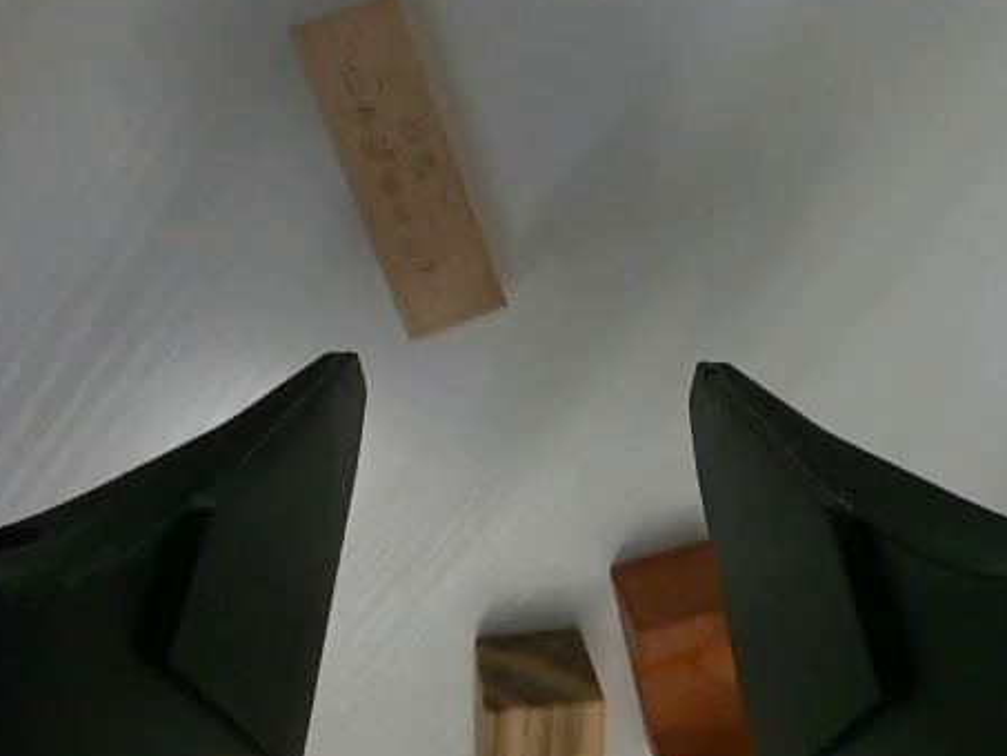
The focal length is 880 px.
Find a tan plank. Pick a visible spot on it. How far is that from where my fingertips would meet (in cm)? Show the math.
Where the fingertips would meet: at (517, 393), depth ≈ 14.9 cm
Tan plank: at (356, 54), depth ≈ 18.8 cm
Ahead = object depth − fingertip depth = 18.8 − 14.9 = 3.9 cm
Right of the fingertips ≈ -3.5 cm
Down from the fingertips ≈ -6.7 cm
Total distance = √(ahead² + right² + down²) = √(3.9² + (-3.5)² + (-6.7)²) = 8.5 cm
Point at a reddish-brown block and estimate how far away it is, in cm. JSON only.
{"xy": [667, 594], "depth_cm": 22.2}
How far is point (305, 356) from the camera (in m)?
0.210
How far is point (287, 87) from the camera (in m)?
0.197
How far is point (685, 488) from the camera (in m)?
0.234
